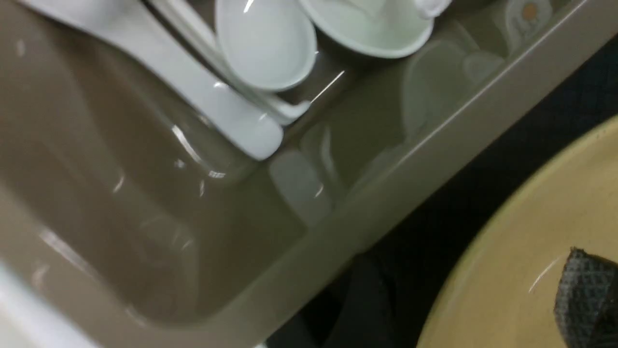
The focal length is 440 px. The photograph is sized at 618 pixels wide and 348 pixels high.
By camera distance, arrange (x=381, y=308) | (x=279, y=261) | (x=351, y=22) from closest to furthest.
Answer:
(x=381, y=308)
(x=279, y=261)
(x=351, y=22)

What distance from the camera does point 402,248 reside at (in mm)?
214

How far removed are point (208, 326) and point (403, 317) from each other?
0.134m

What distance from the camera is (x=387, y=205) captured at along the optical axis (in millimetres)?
114

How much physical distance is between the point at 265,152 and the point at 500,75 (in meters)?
0.112

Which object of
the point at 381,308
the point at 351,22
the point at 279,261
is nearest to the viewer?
the point at 381,308

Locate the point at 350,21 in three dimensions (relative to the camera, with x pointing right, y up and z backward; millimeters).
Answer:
(17, 67, -186)

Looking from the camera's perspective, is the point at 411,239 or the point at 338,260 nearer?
the point at 338,260

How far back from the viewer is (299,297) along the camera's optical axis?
0.375 ft

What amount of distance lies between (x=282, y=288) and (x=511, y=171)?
0.481 ft

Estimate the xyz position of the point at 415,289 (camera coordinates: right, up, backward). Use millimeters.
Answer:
(52, -55, -217)

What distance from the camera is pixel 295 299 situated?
114 millimetres

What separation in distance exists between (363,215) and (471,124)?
3.6cm

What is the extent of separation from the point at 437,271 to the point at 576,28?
5.28 inches

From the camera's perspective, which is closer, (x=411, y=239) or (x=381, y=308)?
(x=381, y=308)

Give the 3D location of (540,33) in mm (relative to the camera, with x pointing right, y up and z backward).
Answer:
(59, 37, -112)

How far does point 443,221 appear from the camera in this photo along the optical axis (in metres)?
0.213

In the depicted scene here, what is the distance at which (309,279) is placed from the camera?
0.374ft

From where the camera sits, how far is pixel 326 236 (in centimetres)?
11.2

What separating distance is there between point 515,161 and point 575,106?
0.123 ft

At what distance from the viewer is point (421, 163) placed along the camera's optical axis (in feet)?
0.371

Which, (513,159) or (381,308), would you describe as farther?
(513,159)

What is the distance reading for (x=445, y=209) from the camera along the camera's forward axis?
213 mm
